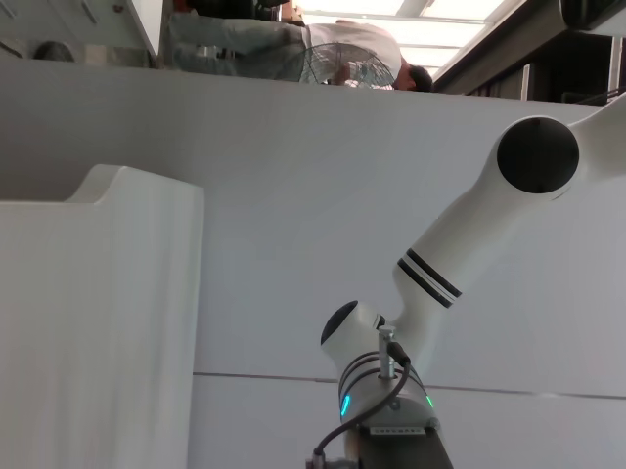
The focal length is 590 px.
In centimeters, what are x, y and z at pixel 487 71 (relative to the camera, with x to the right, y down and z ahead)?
(149.0, -145.8, 529.1)

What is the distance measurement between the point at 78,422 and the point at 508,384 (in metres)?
0.625

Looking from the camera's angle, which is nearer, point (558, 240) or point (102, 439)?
point (102, 439)

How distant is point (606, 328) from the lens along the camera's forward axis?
2.683 feet

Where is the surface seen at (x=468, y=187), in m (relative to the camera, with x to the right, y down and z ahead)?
(0.196, -0.064, 0.783)

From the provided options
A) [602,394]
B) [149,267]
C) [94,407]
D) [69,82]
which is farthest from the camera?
[602,394]

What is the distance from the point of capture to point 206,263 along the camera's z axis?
2.542 ft

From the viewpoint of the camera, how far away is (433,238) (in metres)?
0.519

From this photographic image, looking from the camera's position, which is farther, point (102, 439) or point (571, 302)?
point (571, 302)

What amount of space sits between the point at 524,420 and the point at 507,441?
37 millimetres

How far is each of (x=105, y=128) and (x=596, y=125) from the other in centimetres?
55.6

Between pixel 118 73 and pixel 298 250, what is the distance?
316mm

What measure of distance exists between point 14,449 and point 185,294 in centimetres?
41.6

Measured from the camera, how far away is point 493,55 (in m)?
5.222

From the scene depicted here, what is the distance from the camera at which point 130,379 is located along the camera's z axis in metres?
0.444

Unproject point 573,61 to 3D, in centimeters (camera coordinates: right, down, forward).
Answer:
(201.9, -139.2, 475.4)

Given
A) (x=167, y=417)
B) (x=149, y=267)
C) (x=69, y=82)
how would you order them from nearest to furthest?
(x=149, y=267)
(x=167, y=417)
(x=69, y=82)

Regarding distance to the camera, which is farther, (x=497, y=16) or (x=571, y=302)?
(x=497, y=16)

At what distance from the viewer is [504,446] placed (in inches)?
32.18

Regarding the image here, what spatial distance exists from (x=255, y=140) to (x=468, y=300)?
13.94 inches

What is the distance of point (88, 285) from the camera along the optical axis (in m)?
0.328

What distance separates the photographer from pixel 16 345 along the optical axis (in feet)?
0.799

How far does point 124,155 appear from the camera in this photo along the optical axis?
0.745m
